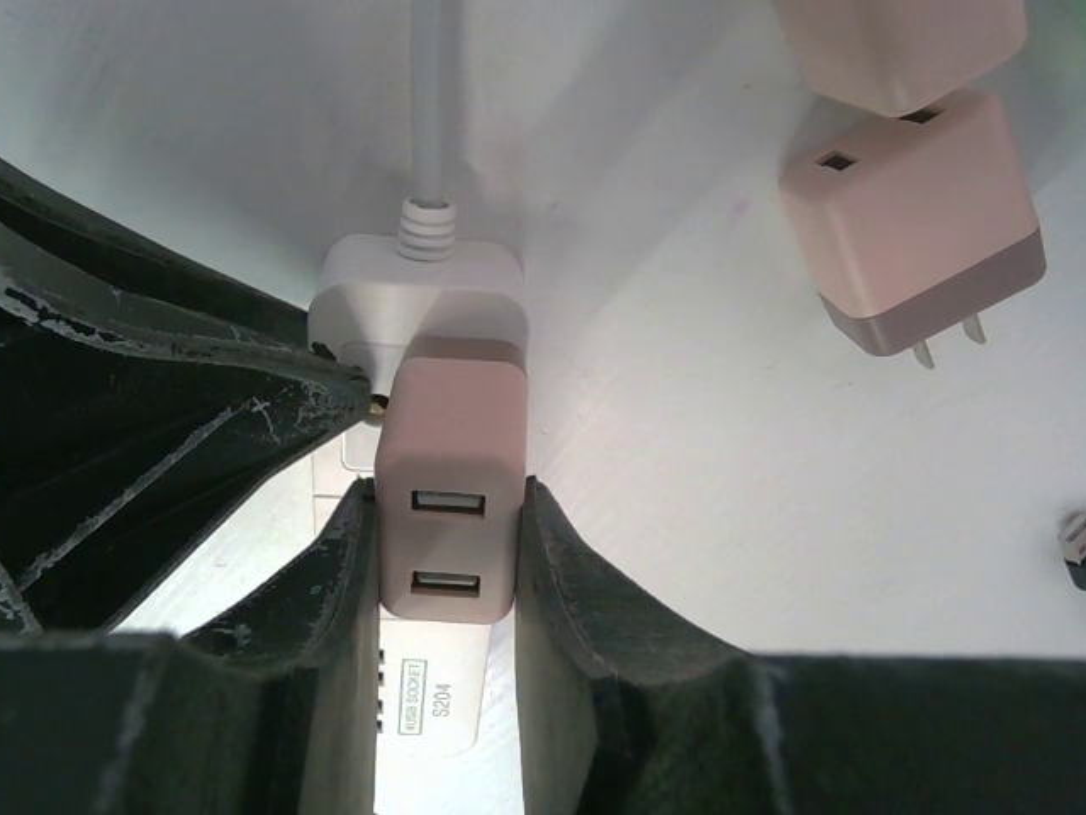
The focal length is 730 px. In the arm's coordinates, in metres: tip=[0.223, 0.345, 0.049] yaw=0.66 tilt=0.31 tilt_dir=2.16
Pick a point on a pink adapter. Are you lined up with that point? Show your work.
Pink adapter: at (886, 51)
Spot straight below the gripper: (453, 490)
Offset right in the image ≈ 0.073 m
Offset up in the image ≈ 0.080 m
Image right, in the arm's axes = (cos(yaw), sin(yaw)) = (cos(0.66), sin(0.66)) = (0.790, 0.613)
Image up, in the arm's axes = (-sin(yaw), cos(yaw)) = (-0.613, 0.790)
Move = offset right × image right + offset up × image up = 0.073 × (0.790, 0.613) + 0.080 × (-0.613, 0.790) = (0.009, 0.108) m
Target = tip + move = (0.223, 0.345) + (0.009, 0.108) = (0.232, 0.453) m
Distance to move = √(0.009² + 0.108²) = 0.108 m
Lined up (within 0.02 m)? 0.108 ≥ 0.02, so no
